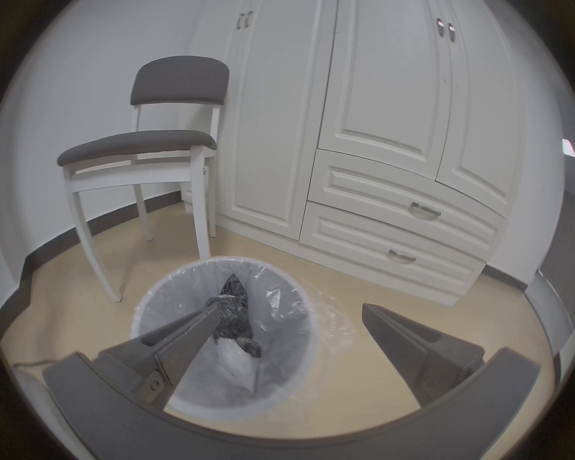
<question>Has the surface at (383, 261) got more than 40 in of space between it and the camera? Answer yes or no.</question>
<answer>No</answer>
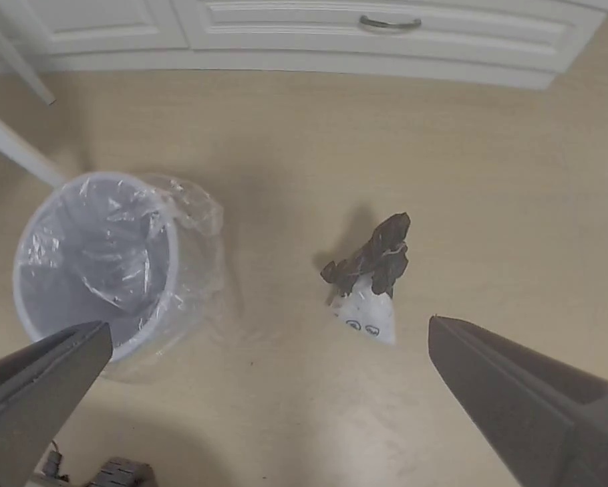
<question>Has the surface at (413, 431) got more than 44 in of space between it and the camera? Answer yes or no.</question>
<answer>No</answer>
